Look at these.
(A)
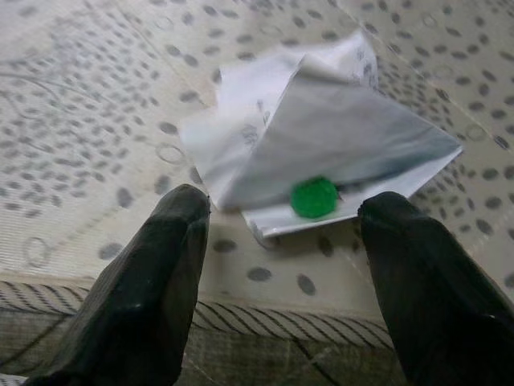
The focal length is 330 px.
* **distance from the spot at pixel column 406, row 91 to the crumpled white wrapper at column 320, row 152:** 8 cm
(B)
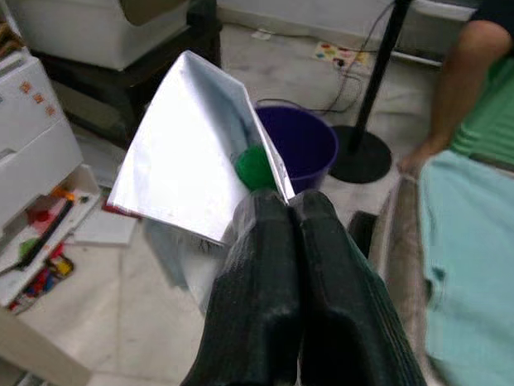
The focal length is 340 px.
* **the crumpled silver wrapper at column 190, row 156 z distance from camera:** 12 cm
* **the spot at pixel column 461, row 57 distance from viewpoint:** 87 cm
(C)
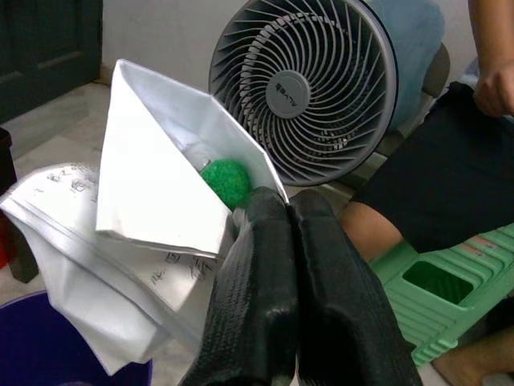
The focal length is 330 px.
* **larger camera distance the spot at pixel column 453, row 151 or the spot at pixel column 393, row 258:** the spot at pixel column 393, row 258
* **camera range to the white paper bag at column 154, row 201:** 9 cm
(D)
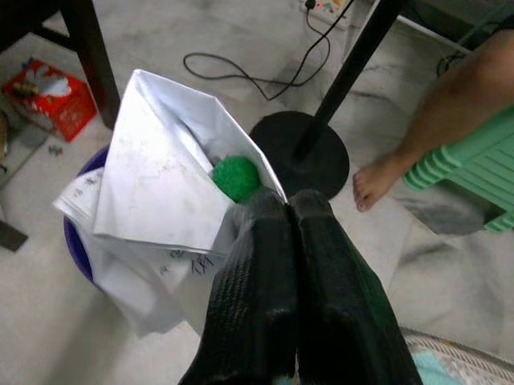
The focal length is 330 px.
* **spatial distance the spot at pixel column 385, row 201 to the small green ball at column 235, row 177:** 88 cm
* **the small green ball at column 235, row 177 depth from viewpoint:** 11 cm
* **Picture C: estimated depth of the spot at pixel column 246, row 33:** 43 cm
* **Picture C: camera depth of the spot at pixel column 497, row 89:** 56 cm
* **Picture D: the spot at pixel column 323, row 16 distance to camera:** 115 cm
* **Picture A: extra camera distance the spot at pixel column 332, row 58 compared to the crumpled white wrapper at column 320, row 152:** 4 cm
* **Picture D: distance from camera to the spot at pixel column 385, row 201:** 92 cm
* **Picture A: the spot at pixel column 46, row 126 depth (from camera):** 14 cm
